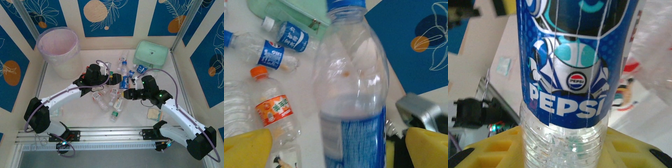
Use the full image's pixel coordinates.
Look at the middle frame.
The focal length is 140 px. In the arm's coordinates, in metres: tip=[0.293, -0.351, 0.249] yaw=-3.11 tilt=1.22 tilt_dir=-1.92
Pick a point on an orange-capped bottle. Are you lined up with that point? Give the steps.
Orange-capped bottle: pixel (276, 109)
Spot straight below the gripper: (241, 161)
Offset right in the picture ~ 0.015 m
Offset up in the picture ~ 0.081 m
Picture right, in the arm's axes = (cos(yaw), sin(yaw)) = (cos(-3.11), sin(-3.11)) = (-1.000, -0.032)
Picture up, in the arm's axes = (-sin(yaw), cos(yaw)) = (0.032, -1.000)
Move = offset right * picture right + offset up * picture up = 0.015 * (-1.000, -0.032) + 0.081 * (0.032, -1.000) = (-0.012, -0.081) m
Target = tip + move = (0.293, -0.351) + (-0.012, -0.081) = (0.281, -0.432) m
Distance to move = sqrt((-0.012)**2 + (-0.081)**2) = 0.082 m
Lined up (within 0.02 m)? 0.082 >= 0.02, so no
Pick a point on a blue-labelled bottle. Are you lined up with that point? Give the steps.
Blue-labelled bottle: pixel (266, 52)
Spot straight below the gripper: (241, 161)
Offset right in the picture ~ -0.036 m, after correcting for the viewing angle (in raw pixels, the point is right of the landing spot)
Offset up in the picture ~ 0.190 m
Picture right, in the arm's axes = (cos(yaw), sin(yaw)) = (cos(-3.11), sin(-3.11)) = (-1.000, -0.032)
Picture up, in the arm's axes = (-sin(yaw), cos(yaw)) = (0.032, -1.000)
Move = offset right * picture right + offset up * picture up = -0.036 * (-1.000, -0.032) + 0.190 * (0.032, -1.000) = (0.042, -0.189) m
Target = tip + move = (0.293, -0.351) + (0.042, -0.189) = (0.335, -0.540) m
Distance to move = sqrt(0.042**2 + (-0.189)**2) = 0.194 m
Lined up (within 0.02 m)? 0.194 >= 0.02, so no
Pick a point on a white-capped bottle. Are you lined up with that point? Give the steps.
White-capped bottle: pixel (291, 35)
Spot straight below the gripper: (241, 161)
Offset right in the picture ~ -0.001 m
Offset up in the picture ~ 0.278 m
Picture right, in the arm's axes = (cos(yaw), sin(yaw)) = (cos(-3.11), sin(-3.11)) = (-1.000, -0.032)
Picture up, in the arm's axes = (-sin(yaw), cos(yaw)) = (0.032, -1.000)
Move = offset right * picture right + offset up * picture up = -0.001 * (-1.000, -0.032) + 0.278 * (0.032, -1.000) = (0.010, -0.278) m
Target = tip + move = (0.293, -0.351) + (0.010, -0.278) = (0.303, -0.629) m
Distance to move = sqrt(0.010**2 + (-0.278)**2) = 0.278 m
Lined up (within 0.02 m)? 0.278 >= 0.02, so no
